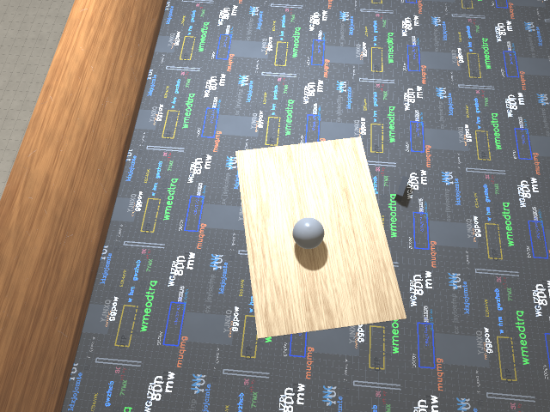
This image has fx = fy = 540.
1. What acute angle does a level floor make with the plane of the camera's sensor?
28°
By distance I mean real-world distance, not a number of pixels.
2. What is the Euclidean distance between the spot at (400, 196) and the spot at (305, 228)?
23.8 cm
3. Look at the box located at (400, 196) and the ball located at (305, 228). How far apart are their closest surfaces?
18.6 cm
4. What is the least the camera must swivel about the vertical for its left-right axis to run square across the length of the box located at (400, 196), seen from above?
24°
